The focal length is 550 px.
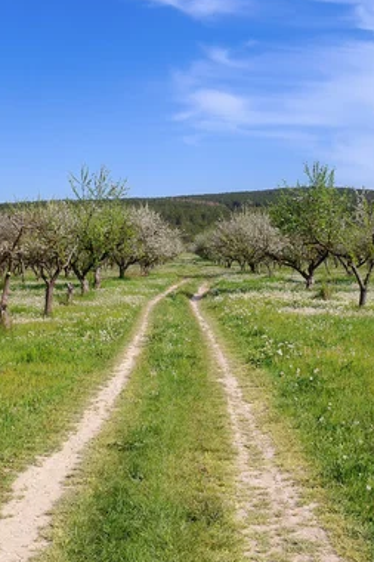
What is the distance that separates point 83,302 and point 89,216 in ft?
23.7

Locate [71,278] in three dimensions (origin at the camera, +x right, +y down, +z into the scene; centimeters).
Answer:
(-1405, -25, 6656)

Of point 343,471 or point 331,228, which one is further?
point 331,228

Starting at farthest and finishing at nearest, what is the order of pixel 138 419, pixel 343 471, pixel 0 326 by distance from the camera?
1. pixel 0 326
2. pixel 138 419
3. pixel 343 471

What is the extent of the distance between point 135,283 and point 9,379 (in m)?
43.1

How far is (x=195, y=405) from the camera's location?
44.9 ft

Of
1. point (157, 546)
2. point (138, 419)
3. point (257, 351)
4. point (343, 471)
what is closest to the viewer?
point (157, 546)

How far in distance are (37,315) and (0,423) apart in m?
19.8

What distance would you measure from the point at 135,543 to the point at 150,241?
6129 cm

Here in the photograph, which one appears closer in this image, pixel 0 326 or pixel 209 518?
pixel 209 518

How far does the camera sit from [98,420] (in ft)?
41.6

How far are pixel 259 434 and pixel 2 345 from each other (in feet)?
39.2

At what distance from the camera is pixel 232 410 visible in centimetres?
1356

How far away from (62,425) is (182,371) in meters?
5.42

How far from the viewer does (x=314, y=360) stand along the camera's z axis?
17686 mm

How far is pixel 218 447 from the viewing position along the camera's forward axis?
35.9ft

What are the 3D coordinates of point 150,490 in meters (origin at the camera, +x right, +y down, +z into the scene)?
(-0.59, 3.31, 8.65)

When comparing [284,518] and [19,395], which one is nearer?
[284,518]

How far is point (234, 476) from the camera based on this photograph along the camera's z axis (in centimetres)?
960

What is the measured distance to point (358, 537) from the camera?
25.0 ft

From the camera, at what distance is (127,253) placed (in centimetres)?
6286

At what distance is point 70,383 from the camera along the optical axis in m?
15.5

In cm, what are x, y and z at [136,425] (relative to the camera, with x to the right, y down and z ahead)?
(-112, 319, 1213)
